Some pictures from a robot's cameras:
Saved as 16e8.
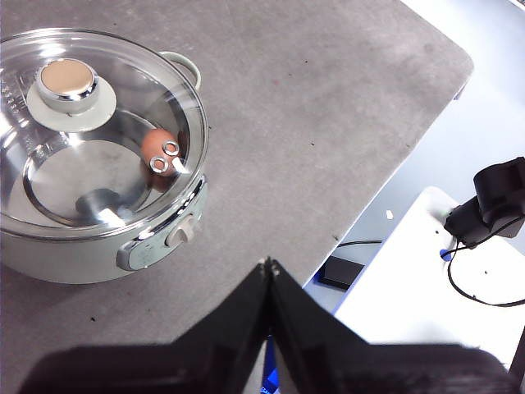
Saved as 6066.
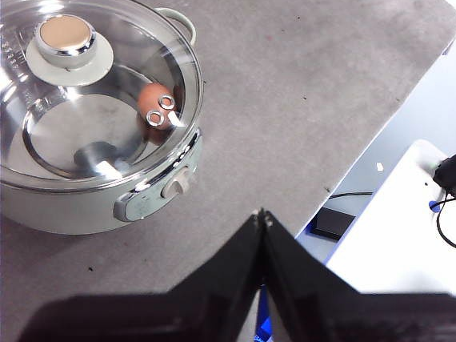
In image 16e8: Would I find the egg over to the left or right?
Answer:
left
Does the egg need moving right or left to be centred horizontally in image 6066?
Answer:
right
